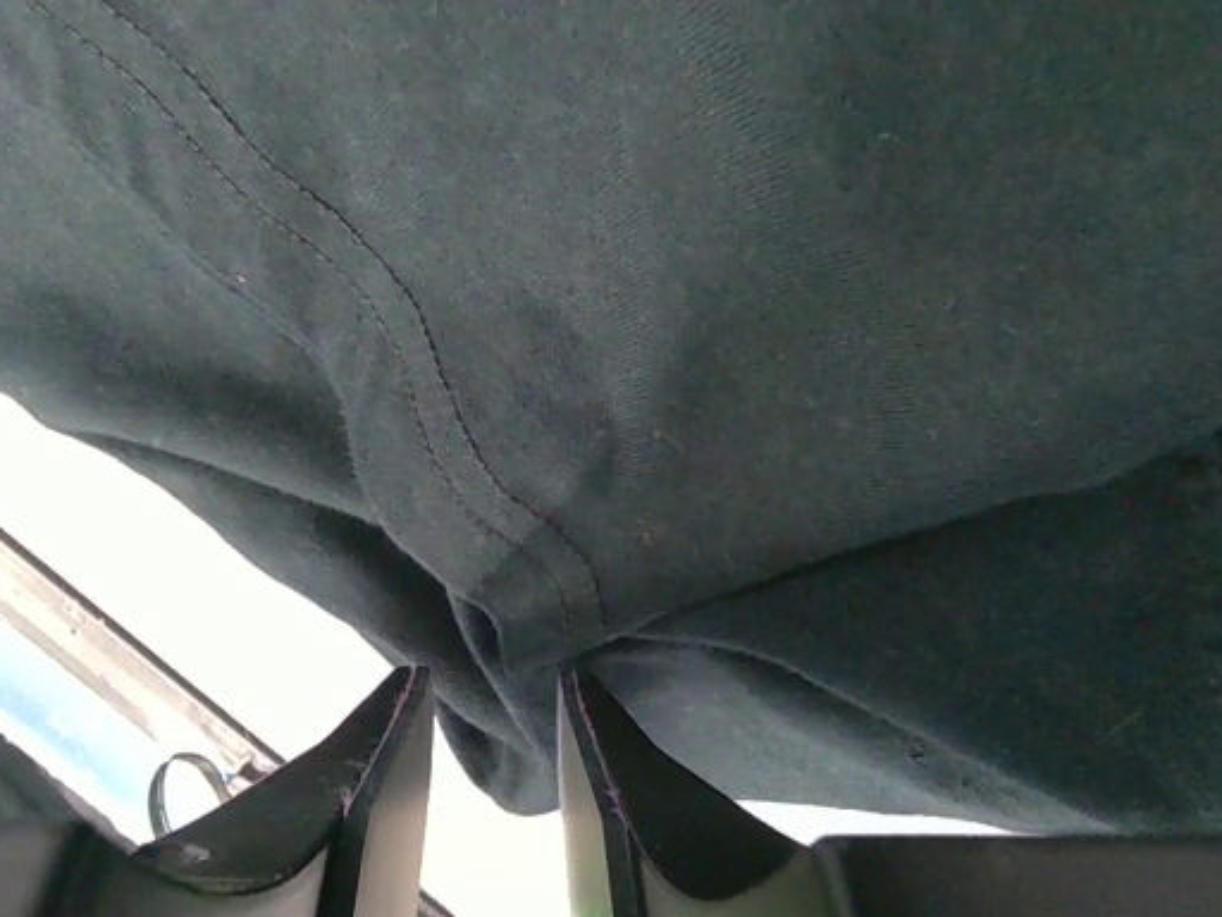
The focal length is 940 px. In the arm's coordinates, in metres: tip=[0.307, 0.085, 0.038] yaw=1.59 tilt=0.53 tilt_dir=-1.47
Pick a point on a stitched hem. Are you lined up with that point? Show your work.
Stitched hem: pixel (457, 454)
Where the gripper would land: (504, 664)
Offset right in the image ≈ -0.013 m
Offset up in the image ≈ 0.034 m
Image right, in the arm's axes = (cos(yaw), sin(yaw)) = (cos(1.59), sin(1.59)) = (-0.019, 1.000)
Image up, in the arm's axes = (-sin(yaw), cos(yaw)) = (-1.000, -0.019)
Move = offset right × image right + offset up × image up = -0.013 × (-0.019, 1.000) + 0.034 × (-1.000, -0.019) = (-0.034, -0.014) m
New position = tip + move = (0.307, 0.085) + (-0.034, -0.014) = (0.273, 0.071) m
Length of the move = √((-0.034)² + (-0.014)²) = 0.037 m
Lined up (within 0.02 m)? 0.037 ≥ 0.02, so no
